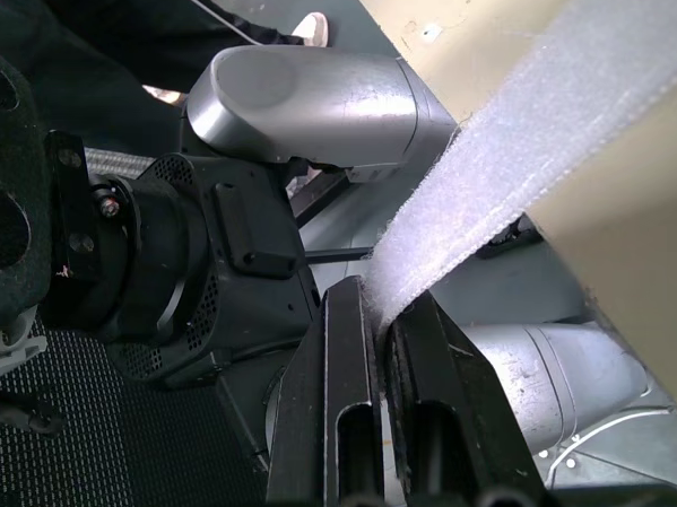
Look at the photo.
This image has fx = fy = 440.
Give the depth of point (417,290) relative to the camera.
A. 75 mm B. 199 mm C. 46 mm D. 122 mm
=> A
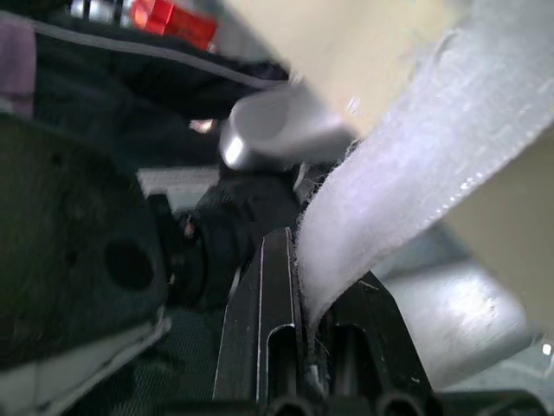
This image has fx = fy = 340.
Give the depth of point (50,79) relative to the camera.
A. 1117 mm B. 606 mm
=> B
